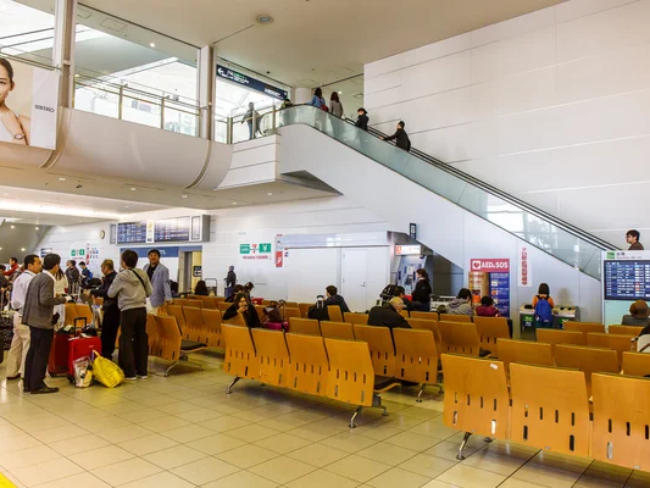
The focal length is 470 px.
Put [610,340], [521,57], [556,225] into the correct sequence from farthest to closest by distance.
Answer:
[521,57], [556,225], [610,340]

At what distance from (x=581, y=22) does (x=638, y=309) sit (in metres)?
7.23

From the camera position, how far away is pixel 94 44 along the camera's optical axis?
13416 millimetres

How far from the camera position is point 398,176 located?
10443mm

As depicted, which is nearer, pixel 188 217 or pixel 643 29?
pixel 643 29

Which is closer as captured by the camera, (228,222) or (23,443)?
(23,443)

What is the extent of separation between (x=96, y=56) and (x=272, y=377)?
492 inches

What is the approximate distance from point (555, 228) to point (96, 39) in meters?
12.7

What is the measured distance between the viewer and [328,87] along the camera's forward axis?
16.6 meters

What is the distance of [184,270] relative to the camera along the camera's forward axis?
62.6 ft

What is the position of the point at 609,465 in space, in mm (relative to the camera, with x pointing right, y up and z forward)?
(2253, -1755, 3728)

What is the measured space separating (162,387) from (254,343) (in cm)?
152

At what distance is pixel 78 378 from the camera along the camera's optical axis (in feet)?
19.8

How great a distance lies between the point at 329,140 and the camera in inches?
449

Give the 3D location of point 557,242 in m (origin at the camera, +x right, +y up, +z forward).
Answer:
(4.27, 0.03, 8.63)

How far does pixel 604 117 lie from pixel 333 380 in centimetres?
857

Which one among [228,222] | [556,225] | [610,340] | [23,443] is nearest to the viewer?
[23,443]

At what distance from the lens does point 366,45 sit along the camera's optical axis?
42.8 ft

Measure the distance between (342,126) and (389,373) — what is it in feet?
24.2

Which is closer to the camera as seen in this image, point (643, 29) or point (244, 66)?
point (643, 29)

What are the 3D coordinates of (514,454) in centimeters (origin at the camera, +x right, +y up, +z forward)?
(158, -176, 395)

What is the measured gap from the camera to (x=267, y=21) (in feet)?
39.1

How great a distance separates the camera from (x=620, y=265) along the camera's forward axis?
304 inches
